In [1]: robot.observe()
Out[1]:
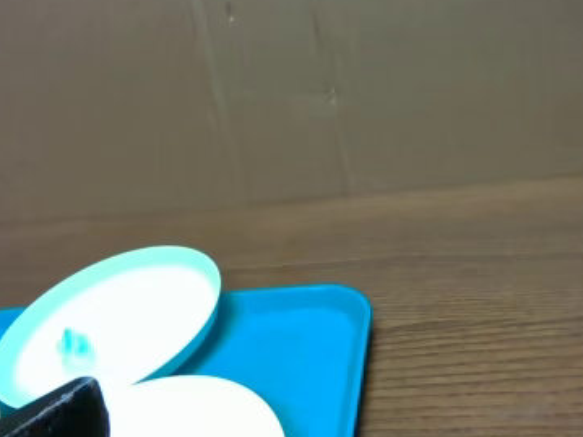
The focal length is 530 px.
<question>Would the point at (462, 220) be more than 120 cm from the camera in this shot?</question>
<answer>No.</answer>
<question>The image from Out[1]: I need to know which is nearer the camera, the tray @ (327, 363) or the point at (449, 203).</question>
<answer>The tray @ (327, 363).</answer>
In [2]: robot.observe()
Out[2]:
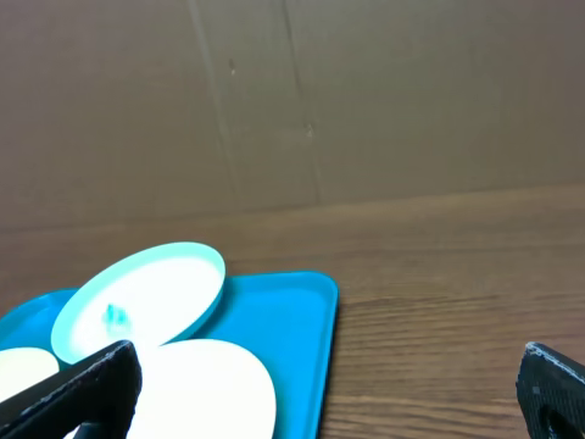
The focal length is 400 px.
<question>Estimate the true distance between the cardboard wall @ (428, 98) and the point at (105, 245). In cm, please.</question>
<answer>56.6 cm.</answer>
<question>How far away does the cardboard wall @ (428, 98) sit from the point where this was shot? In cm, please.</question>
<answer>52.8 cm.</answer>
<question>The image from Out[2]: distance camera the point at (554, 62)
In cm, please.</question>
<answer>46.5 cm.</answer>
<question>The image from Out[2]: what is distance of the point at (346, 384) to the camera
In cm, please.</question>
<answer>31.3 cm.</answer>
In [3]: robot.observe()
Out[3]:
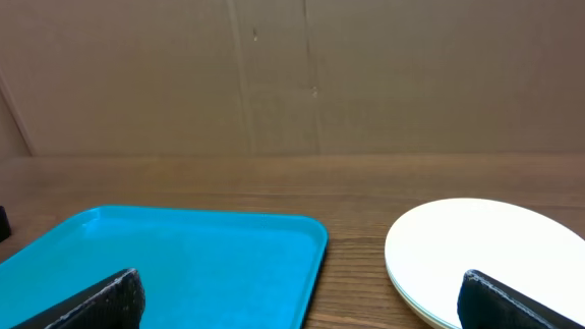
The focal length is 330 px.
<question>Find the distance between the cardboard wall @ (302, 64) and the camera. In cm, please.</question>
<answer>59.6 cm.</answer>
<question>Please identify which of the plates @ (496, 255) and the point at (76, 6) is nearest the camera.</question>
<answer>The plates @ (496, 255).</answer>
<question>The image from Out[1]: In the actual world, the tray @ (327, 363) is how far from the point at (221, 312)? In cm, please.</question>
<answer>12.7 cm.</answer>
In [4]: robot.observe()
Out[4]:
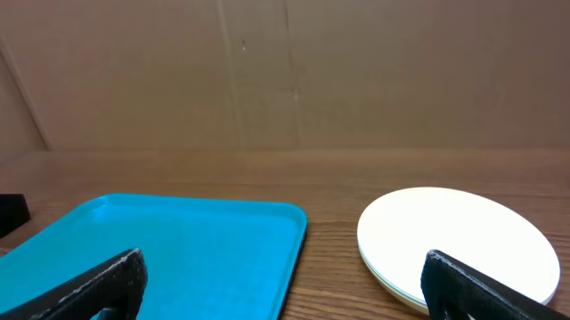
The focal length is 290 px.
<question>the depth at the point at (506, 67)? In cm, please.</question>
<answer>48.4 cm.</answer>
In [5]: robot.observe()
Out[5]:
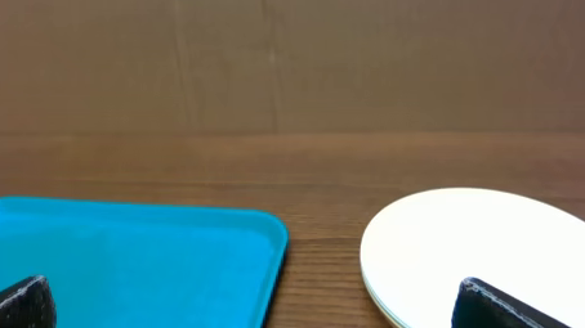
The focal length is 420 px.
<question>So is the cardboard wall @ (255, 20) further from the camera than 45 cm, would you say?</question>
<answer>Yes.</answer>
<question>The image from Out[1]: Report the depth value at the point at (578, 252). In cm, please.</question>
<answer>42.0 cm.</answer>
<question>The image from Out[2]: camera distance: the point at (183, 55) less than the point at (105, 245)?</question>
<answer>Yes.</answer>
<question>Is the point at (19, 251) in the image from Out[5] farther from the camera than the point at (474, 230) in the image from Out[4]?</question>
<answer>Yes.</answer>
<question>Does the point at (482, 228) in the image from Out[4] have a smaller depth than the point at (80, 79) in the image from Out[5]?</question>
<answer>Yes.</answer>
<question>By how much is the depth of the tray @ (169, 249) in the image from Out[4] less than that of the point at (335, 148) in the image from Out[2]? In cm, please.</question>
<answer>20.8 cm.</answer>
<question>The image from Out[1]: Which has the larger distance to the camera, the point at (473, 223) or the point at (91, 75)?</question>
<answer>The point at (91, 75).</answer>
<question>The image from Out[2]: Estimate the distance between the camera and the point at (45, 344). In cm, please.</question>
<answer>46.0 cm.</answer>
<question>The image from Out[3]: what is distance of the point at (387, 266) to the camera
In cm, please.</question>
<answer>31.7 cm.</answer>
